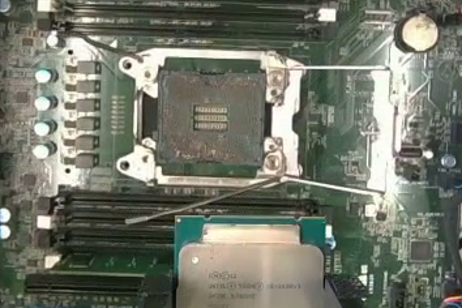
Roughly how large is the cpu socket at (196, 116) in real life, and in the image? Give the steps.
Physical size ≈ 8.6 cm
Endpoints: (134, 115), (291, 120)
Size in pixels = √((291 − 134)² + (120 − 115)²) = 157 px
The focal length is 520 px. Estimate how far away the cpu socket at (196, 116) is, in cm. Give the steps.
Distance from the camera = focal length × physical size ÷ size in pixels = 520 × 8.6 ÷ 157 = 28.5 cm
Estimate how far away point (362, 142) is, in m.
0.292
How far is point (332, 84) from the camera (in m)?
0.291
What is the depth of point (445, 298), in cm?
29.5
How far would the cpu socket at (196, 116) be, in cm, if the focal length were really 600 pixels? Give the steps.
Distance from the camera = focal length × physical size ÷ size in pixels = 600 × 8.6 ÷ 157 = 32.9 cm
